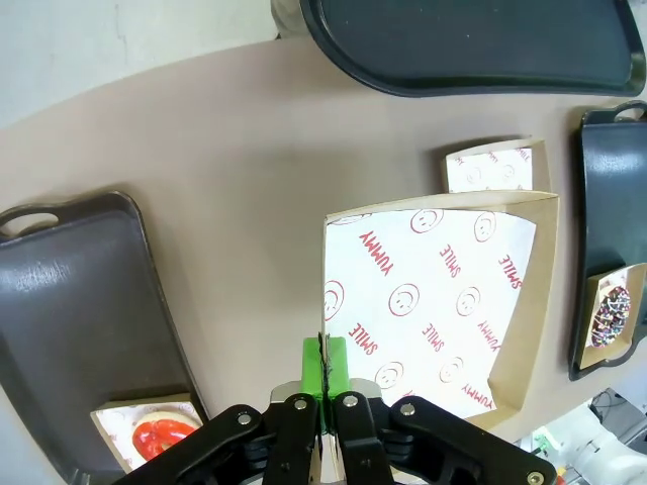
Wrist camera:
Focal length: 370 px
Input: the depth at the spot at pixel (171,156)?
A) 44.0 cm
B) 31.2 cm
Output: B
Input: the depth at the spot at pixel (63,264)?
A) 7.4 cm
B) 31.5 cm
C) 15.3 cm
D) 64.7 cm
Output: B
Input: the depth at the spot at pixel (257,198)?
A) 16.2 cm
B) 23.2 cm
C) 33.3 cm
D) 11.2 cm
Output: C
